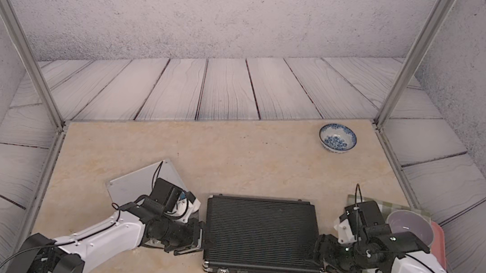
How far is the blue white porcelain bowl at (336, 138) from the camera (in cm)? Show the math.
Real size: about 12.0 cm
Opposite edges: (320, 129), (353, 146)
Size in the image = sqrt((353 - 320)^2 + (146 - 129)^2) = 37 px
Focal length: about 340 px
Distance from the camera = focal length * real size / size in the image = 340 * 12.0 / 37 = 110.3 cm
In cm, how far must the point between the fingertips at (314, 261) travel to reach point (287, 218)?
13.4
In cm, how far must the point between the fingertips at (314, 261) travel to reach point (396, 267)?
28.5
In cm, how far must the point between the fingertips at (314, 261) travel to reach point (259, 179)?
31.5
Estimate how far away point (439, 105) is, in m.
0.972
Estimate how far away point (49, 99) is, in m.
1.170
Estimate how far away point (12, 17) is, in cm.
94.0
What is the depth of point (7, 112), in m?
0.965
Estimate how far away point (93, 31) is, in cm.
100.6
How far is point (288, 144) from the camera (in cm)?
116.9
